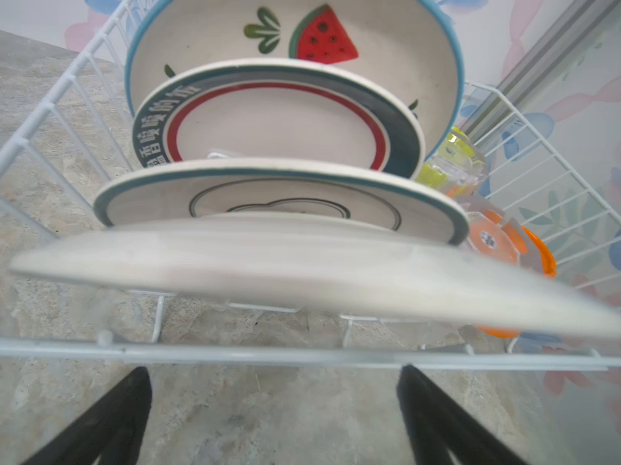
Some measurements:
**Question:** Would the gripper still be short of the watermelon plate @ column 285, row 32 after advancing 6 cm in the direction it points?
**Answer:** Yes

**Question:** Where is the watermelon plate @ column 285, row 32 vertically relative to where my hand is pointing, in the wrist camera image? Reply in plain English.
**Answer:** In the eye-in-hand camera, the up/down gap between the gripper's aim and the watermelon plate @ column 285, row 32 is 11.3 cm up.

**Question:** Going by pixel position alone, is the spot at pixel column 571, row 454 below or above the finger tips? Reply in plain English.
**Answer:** In the picture, the spot at pixel column 571, row 454 is below the finger tips.

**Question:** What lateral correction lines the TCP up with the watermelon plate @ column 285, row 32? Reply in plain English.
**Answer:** The side-to-side move that centers the gripper on the watermelon plate @ column 285, row 32 is 0.8 cm to the right.

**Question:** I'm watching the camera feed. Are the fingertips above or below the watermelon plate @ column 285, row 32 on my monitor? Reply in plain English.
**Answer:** In the photo, the fingertips are below the watermelon plate @ column 285, row 32.

